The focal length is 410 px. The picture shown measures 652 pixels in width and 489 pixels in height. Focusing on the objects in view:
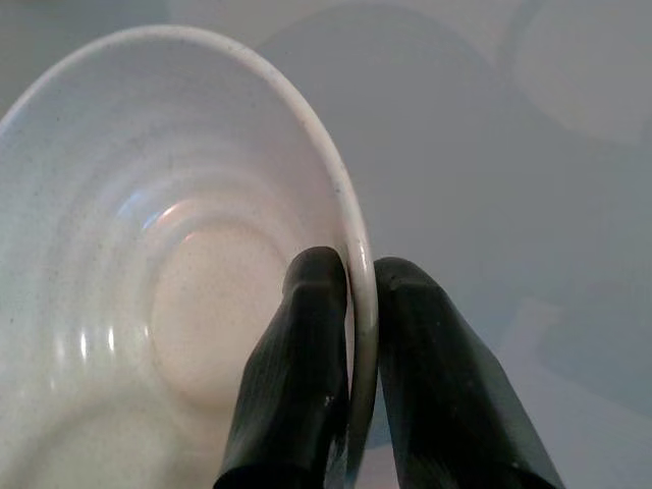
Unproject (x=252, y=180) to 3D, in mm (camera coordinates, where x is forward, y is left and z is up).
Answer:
(136, 24, 19)

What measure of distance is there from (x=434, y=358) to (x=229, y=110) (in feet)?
0.30

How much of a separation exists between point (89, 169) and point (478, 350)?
5.83 inches

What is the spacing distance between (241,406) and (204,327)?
9.3 centimetres

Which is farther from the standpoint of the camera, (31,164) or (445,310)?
(31,164)

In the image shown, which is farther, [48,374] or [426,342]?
[48,374]

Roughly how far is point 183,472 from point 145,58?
13.4cm

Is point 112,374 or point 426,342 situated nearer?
point 426,342

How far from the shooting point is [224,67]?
103 mm

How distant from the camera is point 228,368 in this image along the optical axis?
143 mm

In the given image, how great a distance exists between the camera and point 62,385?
15.8 cm

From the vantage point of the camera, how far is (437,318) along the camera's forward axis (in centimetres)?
6.9

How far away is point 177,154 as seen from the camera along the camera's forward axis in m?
0.15

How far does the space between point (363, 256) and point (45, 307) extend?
14.4 cm

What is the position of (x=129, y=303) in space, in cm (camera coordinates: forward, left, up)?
(16.2, 7.7, -2.6)

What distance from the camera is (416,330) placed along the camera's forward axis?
6.7 cm

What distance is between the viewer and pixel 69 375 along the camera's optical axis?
0.523 feet

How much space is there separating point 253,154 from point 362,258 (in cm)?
6.5

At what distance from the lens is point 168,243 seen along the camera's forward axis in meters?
0.16

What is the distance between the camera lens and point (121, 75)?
0.417 feet

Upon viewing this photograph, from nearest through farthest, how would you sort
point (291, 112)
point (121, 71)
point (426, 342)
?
point (426, 342), point (291, 112), point (121, 71)

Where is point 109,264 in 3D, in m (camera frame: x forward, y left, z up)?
(0.163, 0.085, -0.010)

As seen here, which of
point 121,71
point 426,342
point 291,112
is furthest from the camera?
point 121,71
